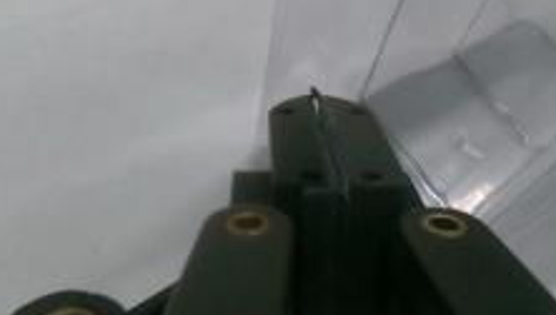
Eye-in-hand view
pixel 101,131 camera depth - 15 centimetres.
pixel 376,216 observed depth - 9 centimetres.
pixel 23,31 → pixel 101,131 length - 4 centimetres.
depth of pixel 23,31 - 17 centimetres.
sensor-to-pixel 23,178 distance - 14 centimetres.
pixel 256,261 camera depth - 7 centimetres.
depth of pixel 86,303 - 7 centimetres.
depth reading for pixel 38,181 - 14 centimetres.
